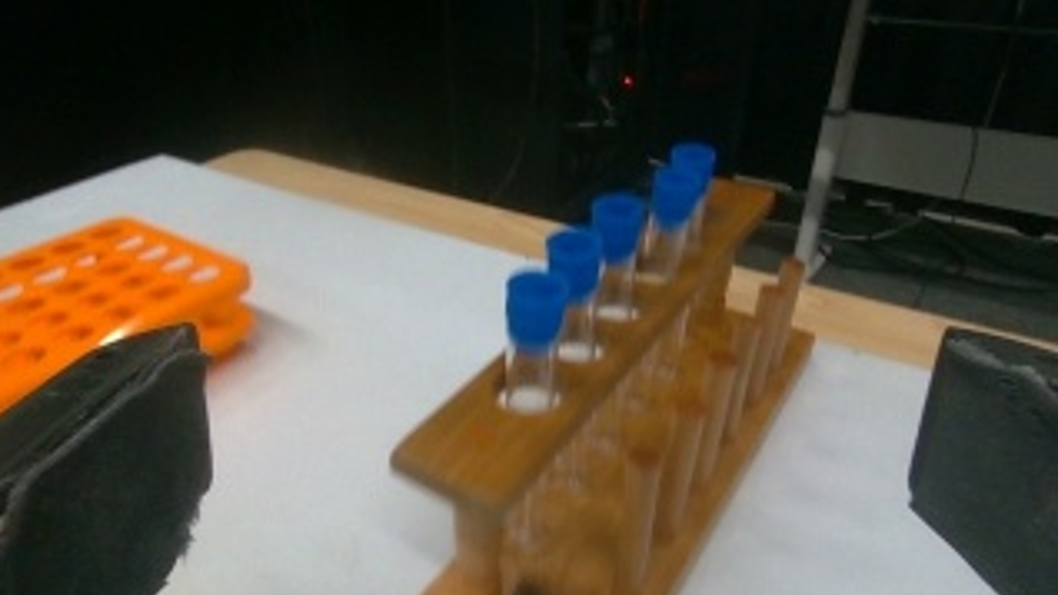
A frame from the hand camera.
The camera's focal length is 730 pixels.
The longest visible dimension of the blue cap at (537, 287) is 0.8 inches.
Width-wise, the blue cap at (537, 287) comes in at 0.6 inches.
